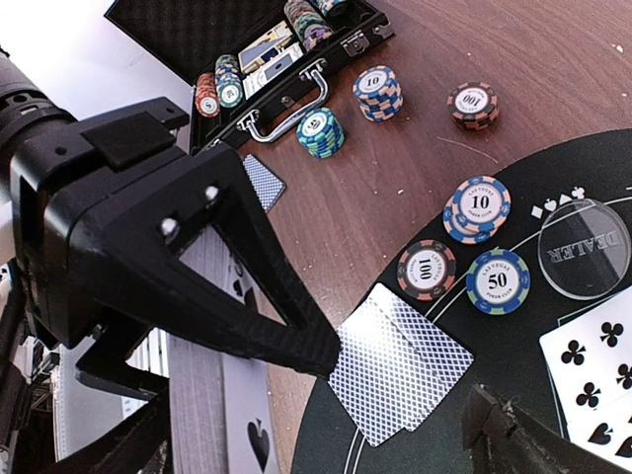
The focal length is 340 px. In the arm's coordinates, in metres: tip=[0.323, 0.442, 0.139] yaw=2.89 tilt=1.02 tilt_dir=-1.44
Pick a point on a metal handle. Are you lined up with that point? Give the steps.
Metal handle: pixel (310, 73)
Going straight down, the gripper lands at: (428, 401)
Offset right in the picture: about -0.063 m
Offset up in the picture: about 0.316 m
Picture right, in the arm's axes = (cos(yaw), sin(yaw)) = (cos(2.89), sin(2.89)) = (-0.969, 0.249)
Picture up, in the arm's axes = (-sin(yaw), cos(yaw)) = (-0.249, -0.969)
Move = offset right * picture right + offset up * picture up = -0.063 * (-0.969, 0.249) + 0.316 * (-0.249, -0.969) = (-0.018, -0.322) m
Target = tip + move = (0.323, 0.442) + (-0.018, -0.322) = (0.305, 0.120) m
Distance to move = sqrt((-0.018)^2 + (-0.322)^2) = 0.323 m
Lined up (within 0.02 m)? 0.323 >= 0.02, so no
